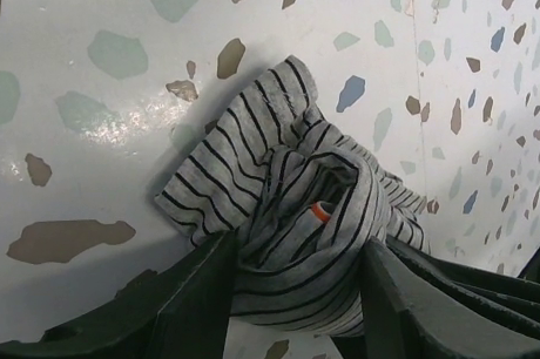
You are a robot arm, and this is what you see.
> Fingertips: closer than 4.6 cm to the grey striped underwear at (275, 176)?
yes
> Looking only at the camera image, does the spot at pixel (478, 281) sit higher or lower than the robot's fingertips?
lower
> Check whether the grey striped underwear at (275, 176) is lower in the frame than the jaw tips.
no
